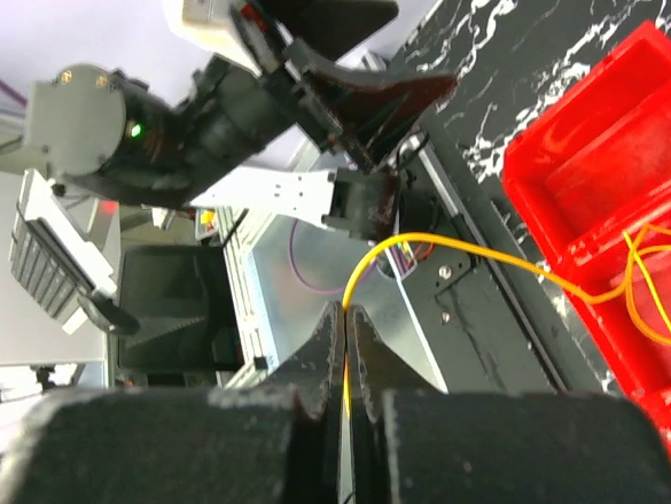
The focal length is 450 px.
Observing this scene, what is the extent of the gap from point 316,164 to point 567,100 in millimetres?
502

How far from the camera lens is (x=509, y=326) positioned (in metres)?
0.470

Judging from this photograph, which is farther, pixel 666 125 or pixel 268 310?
pixel 268 310

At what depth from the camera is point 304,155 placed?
84.7 centimetres

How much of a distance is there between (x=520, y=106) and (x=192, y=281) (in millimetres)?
1410

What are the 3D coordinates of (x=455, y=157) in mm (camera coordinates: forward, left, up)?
(555, -150, 117)

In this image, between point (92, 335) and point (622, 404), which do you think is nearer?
point (622, 404)

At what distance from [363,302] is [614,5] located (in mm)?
457

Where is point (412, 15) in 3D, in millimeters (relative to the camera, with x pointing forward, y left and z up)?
(665, -115, 354)

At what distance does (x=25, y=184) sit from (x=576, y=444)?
2.505 ft

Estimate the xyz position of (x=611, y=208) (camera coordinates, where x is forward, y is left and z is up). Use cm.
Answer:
(39.9, -25.3, 4.0)

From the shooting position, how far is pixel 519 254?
0.475m

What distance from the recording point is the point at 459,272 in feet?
1.718

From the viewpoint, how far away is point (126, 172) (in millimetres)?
249

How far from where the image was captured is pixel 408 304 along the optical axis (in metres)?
0.588

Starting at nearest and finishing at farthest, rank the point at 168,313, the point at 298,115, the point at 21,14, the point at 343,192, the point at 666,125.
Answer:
the point at 298,115 → the point at 666,125 → the point at 343,192 → the point at 21,14 → the point at 168,313

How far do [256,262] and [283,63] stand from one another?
0.724 meters

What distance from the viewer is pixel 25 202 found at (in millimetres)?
685

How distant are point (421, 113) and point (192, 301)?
4.884 ft

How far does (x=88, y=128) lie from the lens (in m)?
0.228

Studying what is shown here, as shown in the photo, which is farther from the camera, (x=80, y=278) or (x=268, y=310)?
(x=268, y=310)

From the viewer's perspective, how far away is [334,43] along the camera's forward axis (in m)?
0.341

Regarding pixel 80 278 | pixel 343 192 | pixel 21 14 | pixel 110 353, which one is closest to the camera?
pixel 343 192
